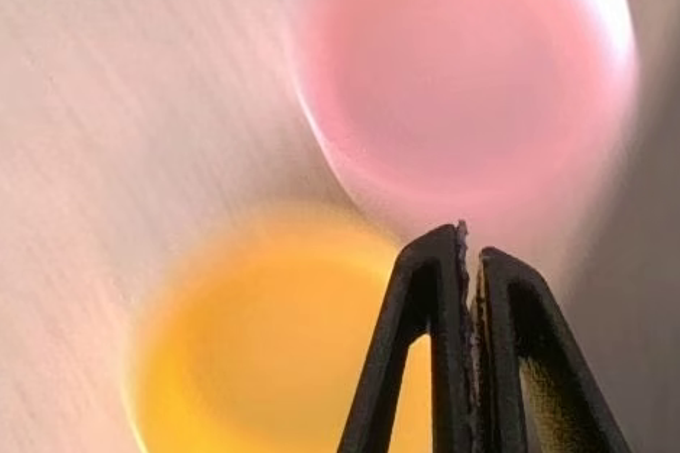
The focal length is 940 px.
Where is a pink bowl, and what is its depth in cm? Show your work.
Location: (466, 49)
Opposite edges: (294, 44), (634, 44)
Span in pixels = 634 - 294 = 340 px
Actual span ≈ 14.3 cm
Distance from the camera = focal length · actual span / span in pixels = 940 · 14.3 / 340 = 39.5 cm
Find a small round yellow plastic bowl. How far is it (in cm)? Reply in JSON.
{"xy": [255, 332], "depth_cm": 38.2}
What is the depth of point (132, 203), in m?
0.368
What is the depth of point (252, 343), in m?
0.384
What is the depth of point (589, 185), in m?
0.404
